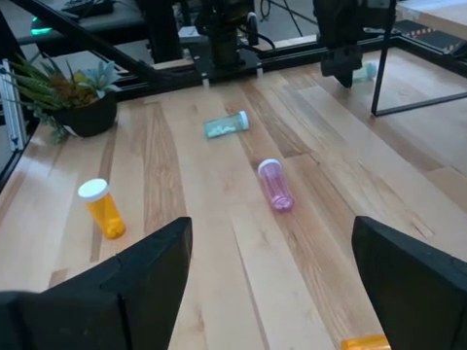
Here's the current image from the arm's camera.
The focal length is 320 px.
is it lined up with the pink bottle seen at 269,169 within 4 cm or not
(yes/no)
no
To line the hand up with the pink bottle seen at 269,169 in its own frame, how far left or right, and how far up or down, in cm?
To center the pink bottle seen at 269,169 on the tool axis, the gripper moves 1.8 cm right and 6.2 cm down.
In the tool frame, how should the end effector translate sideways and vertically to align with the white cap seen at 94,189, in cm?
The in-plane displacement from the gripper axis to the white cap seen at 94,189 amounts to 14.9 cm left and 5.7 cm down.
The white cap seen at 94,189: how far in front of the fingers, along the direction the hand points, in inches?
Roughly 6.8 in.
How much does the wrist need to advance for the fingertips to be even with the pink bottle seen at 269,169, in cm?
Looks like 24.2 cm.
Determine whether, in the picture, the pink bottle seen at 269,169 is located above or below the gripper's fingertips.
The pink bottle seen at 269,169 appears above the gripper's fingertips in the picture.
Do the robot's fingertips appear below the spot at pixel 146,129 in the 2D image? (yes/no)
Yes.
